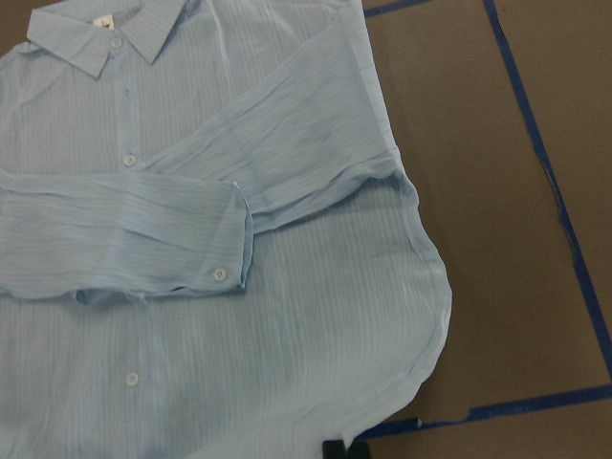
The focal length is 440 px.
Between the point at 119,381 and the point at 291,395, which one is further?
the point at 119,381

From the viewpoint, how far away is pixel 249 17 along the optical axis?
484 millimetres

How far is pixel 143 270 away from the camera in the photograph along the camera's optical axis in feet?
1.407

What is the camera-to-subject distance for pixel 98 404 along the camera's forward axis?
0.402 metres

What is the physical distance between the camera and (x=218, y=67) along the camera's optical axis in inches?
18.86

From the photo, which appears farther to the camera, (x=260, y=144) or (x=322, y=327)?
(x=260, y=144)

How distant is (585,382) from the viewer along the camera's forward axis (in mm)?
352

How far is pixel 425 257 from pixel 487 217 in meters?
0.067

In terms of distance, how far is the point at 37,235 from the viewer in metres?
0.462

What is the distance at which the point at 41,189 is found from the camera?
0.473 meters

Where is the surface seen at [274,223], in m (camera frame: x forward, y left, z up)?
(0.425, 0.031, 0.005)

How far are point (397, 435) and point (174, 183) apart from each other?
0.315m

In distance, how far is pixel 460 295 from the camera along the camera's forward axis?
38.4 cm

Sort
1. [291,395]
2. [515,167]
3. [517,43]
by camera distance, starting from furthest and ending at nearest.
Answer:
[517,43], [515,167], [291,395]

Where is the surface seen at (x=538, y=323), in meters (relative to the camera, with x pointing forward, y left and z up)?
(0.368, -0.193, -0.080)

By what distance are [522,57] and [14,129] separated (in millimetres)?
544

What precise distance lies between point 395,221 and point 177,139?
0.242m

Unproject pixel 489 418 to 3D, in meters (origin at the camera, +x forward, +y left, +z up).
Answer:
(0.357, -0.147, -0.154)

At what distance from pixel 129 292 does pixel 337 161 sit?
236mm

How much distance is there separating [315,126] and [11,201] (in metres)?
0.337

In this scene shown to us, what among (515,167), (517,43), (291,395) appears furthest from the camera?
(517,43)

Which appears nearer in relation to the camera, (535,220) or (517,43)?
(535,220)

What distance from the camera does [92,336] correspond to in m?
0.421
